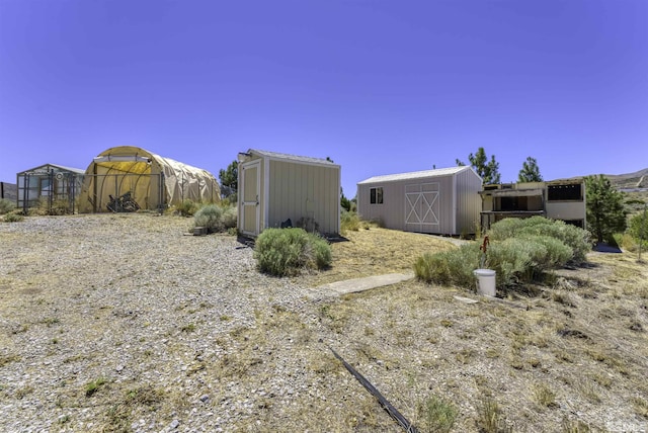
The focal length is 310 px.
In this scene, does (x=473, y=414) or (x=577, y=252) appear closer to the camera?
(x=473, y=414)

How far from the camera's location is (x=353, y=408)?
205 cm

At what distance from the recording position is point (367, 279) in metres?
5.19

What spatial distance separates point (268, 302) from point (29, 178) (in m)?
16.8

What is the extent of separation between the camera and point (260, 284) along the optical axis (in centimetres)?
471

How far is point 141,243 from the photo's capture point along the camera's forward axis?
764 centimetres

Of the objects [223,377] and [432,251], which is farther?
[432,251]

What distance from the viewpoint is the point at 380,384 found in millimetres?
2301

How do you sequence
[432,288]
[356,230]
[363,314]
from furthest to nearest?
[356,230] → [432,288] → [363,314]

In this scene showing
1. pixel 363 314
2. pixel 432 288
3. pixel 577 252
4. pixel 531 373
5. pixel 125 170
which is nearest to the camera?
pixel 531 373

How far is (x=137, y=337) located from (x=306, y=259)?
332 centimetres

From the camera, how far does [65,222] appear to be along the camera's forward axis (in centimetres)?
1016

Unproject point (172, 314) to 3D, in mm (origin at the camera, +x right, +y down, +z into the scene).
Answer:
(-1696, 1095, 3475)

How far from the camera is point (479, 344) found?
299cm

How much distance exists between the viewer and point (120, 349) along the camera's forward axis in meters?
2.70

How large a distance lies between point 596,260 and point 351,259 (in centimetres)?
672

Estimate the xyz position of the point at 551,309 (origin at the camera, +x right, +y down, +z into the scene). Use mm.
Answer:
(3056, 1246, 4168)

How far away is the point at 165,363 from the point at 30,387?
84cm

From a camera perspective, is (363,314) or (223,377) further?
(363,314)

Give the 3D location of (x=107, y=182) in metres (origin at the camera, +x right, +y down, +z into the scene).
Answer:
(-10.42, -1.63, 14.94)

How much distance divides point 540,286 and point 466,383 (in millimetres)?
3779

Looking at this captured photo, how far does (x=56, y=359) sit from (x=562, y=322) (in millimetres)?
5102

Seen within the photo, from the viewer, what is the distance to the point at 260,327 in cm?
321
